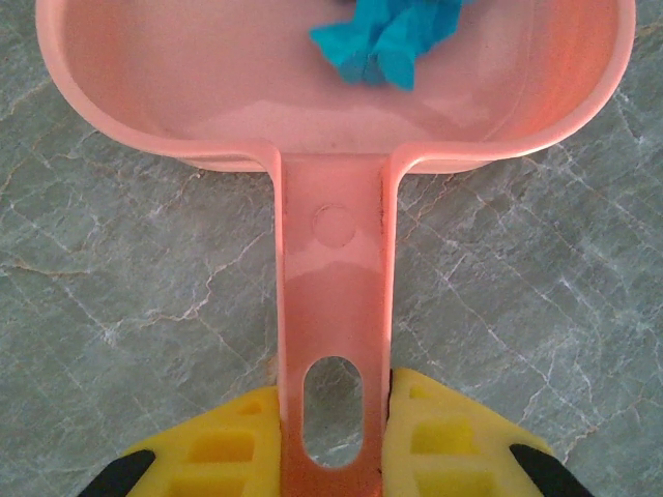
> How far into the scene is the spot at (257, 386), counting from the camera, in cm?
I'd estimate 12.2 centimetres.
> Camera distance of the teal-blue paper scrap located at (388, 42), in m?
Roughly 0.114 metres from the viewpoint.
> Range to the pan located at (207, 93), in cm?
It's roughly 12.1 centimetres from the lens.
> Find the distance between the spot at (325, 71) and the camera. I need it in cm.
It's roughly 12.1 centimetres from the lens.
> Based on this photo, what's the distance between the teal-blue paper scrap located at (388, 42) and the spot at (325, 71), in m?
0.020 metres
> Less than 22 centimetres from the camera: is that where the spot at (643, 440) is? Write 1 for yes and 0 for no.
1
